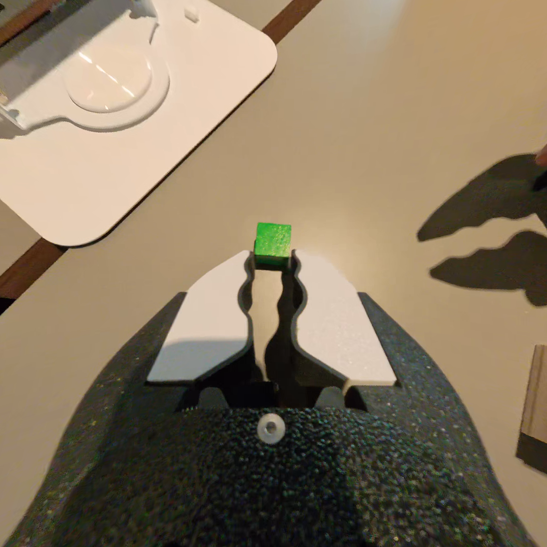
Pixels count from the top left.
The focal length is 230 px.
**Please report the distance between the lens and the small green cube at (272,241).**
0.131 m.

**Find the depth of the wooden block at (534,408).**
0.125 m.

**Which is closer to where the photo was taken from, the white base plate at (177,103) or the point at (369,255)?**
The point at (369,255).

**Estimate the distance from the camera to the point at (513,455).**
0.124 m.

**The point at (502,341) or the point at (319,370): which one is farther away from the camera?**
The point at (502,341).

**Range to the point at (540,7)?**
0.200 m.

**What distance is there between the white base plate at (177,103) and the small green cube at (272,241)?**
0.137 m.

